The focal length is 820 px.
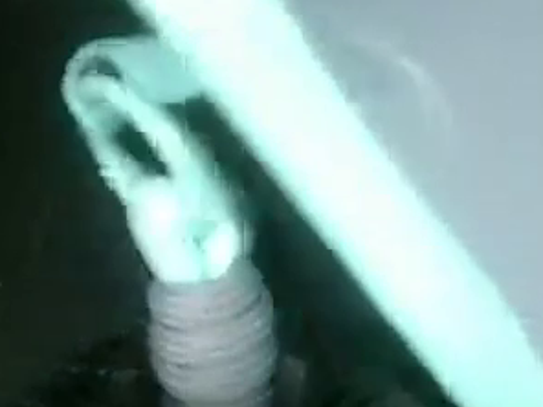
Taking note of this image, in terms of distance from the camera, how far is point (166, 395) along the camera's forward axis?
126mm

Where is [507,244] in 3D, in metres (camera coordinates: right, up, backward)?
(0.035, -0.006, -0.125)

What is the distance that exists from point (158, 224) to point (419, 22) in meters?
0.045

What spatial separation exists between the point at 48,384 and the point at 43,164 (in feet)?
0.108

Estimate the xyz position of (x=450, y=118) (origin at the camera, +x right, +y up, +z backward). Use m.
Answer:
(0.025, 0.012, -0.119)

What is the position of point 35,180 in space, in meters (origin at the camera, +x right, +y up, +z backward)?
(-0.036, 0.003, -0.125)

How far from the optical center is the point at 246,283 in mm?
122

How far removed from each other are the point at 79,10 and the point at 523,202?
69 millimetres

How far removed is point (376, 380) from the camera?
0.385 feet

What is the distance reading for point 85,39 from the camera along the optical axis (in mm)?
118

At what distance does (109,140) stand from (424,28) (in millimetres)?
47

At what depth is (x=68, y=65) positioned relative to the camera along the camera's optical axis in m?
0.119

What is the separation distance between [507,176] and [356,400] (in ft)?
0.129

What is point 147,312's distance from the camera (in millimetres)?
134

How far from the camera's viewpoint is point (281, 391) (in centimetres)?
12.7

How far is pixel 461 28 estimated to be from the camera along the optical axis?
11.5 cm

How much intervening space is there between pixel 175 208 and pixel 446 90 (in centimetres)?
4.2

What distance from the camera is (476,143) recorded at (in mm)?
120
